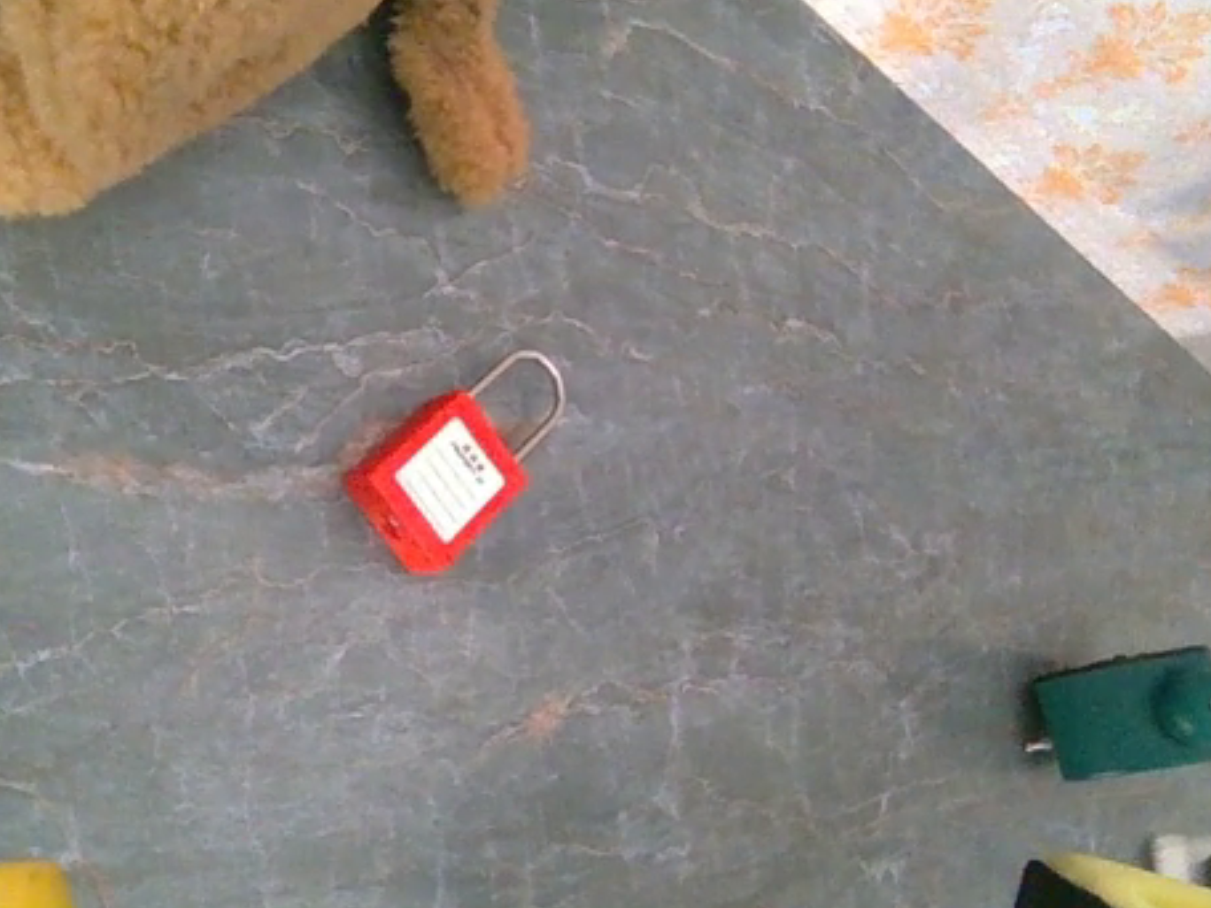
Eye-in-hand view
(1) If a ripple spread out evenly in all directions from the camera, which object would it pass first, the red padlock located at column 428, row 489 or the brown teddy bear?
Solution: the brown teddy bear
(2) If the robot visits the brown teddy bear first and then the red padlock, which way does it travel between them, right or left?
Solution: right
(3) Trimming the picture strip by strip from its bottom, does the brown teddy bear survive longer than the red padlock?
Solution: yes
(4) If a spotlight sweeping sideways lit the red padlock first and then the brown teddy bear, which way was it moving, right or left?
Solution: left
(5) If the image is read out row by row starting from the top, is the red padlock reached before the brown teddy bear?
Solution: no
